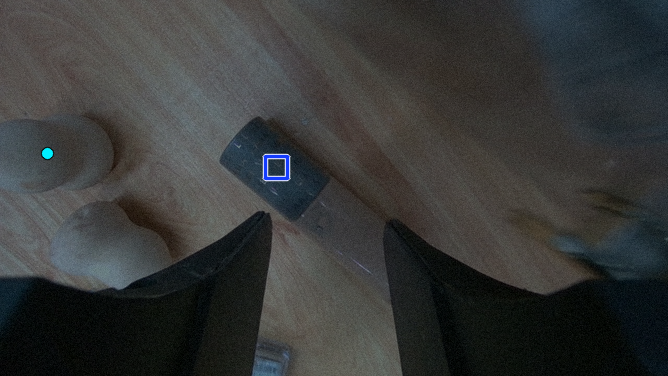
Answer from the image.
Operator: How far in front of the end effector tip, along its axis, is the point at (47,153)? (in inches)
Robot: 0.8 inches
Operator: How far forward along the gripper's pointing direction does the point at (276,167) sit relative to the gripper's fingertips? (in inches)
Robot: 0.9 inches
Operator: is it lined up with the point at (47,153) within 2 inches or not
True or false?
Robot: false
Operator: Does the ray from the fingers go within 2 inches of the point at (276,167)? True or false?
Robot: true
